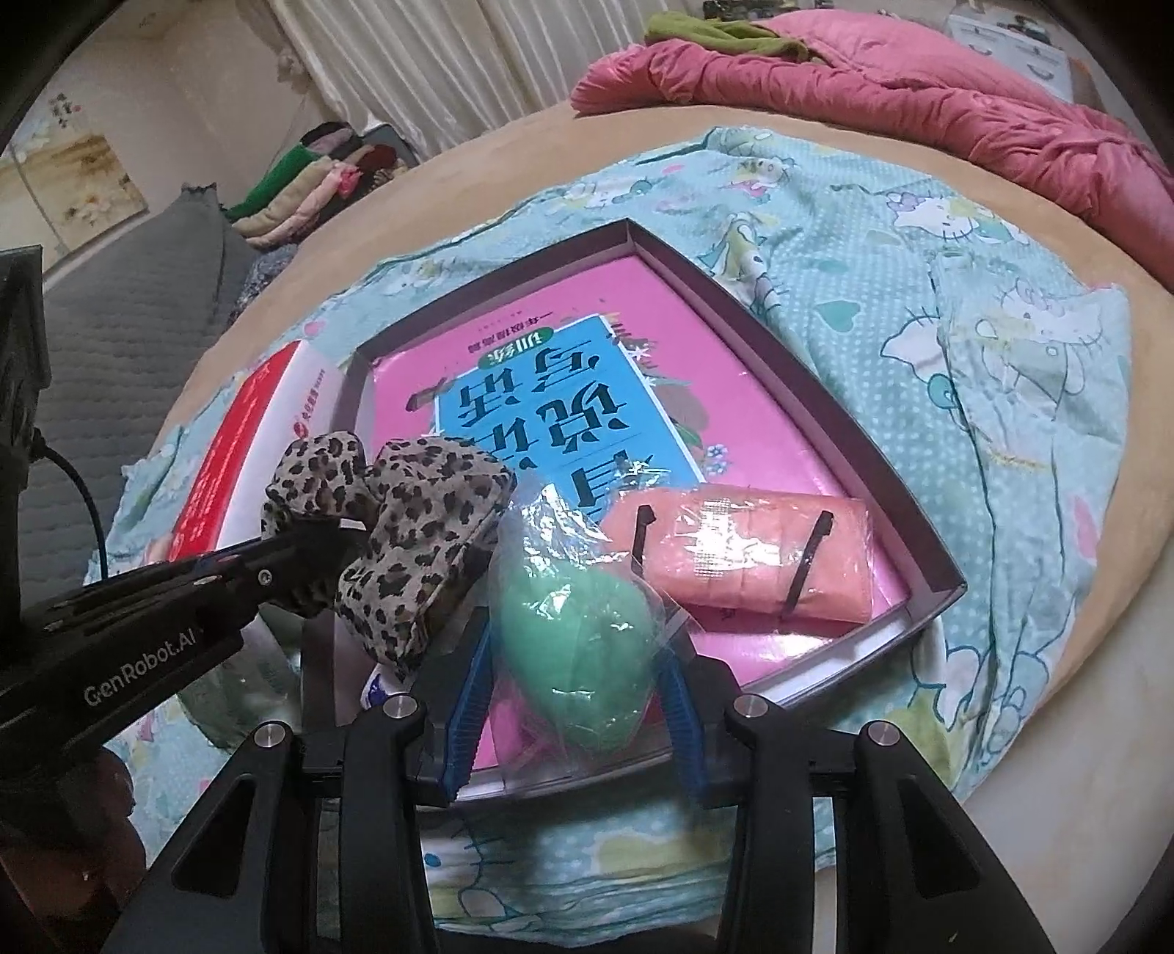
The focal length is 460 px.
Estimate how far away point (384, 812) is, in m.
0.050
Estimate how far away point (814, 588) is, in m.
0.122
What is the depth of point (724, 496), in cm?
14.8
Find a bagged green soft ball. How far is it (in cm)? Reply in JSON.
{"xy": [577, 630], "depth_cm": 9.7}
